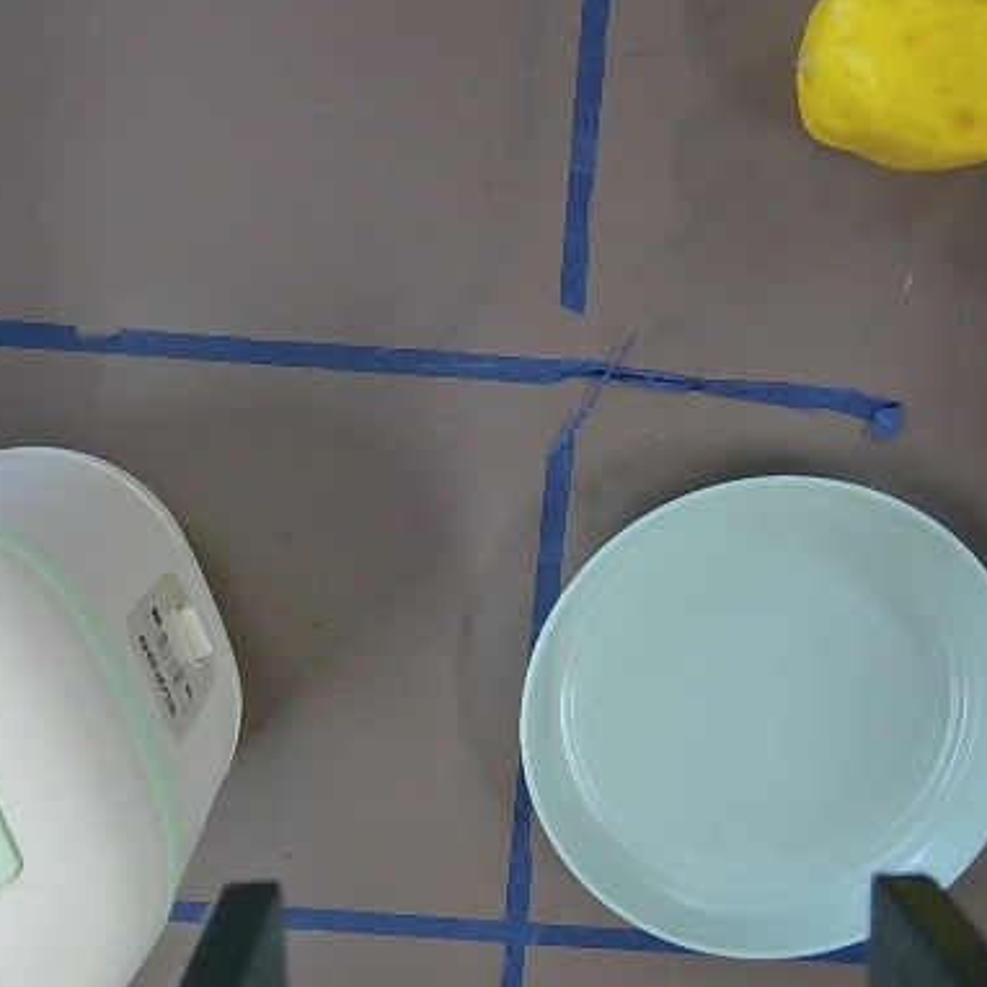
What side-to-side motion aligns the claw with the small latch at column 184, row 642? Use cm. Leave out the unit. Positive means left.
11.1
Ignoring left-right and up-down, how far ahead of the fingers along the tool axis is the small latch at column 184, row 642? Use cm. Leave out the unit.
23.4
